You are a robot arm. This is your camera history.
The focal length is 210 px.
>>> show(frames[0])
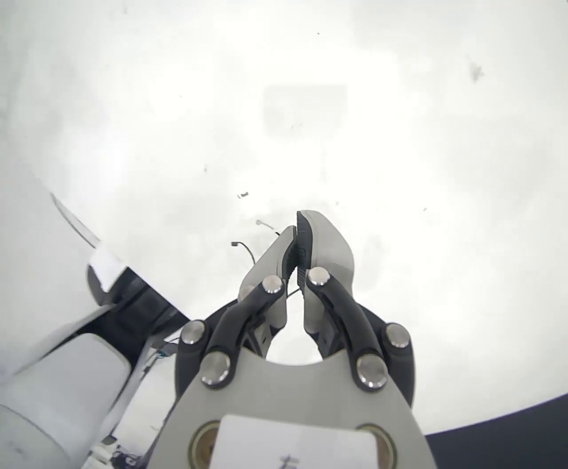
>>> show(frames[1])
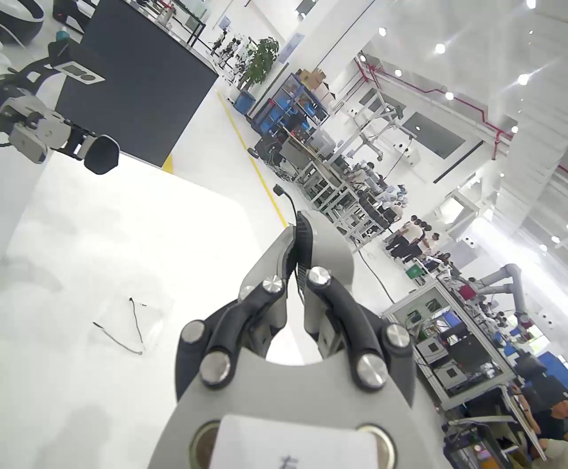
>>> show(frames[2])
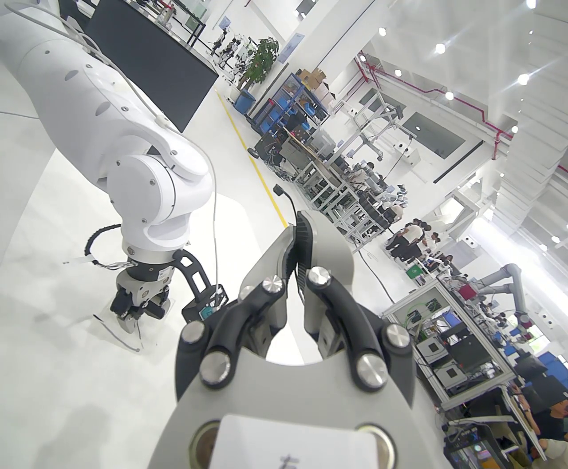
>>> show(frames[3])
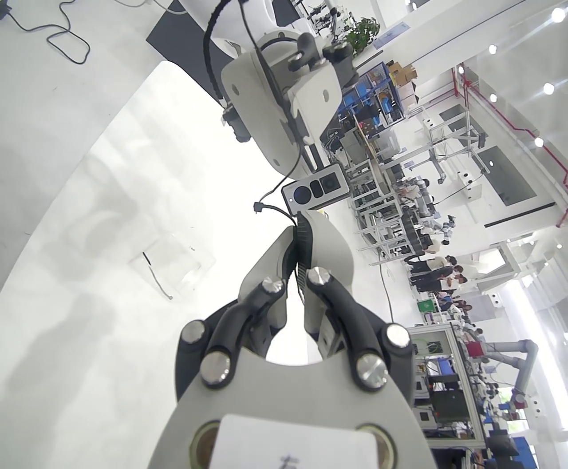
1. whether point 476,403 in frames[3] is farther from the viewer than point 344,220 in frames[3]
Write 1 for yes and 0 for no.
0
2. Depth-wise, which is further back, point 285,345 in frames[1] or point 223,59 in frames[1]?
Point 223,59 in frames[1]
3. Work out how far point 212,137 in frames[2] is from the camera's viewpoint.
342.1 cm
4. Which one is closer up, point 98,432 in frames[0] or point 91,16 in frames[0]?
Point 91,16 in frames[0]
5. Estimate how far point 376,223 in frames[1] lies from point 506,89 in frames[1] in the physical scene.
367.3 cm
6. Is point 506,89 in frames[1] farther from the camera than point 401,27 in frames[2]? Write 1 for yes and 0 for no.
0
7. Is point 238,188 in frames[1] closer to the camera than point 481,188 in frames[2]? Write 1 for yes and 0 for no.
1
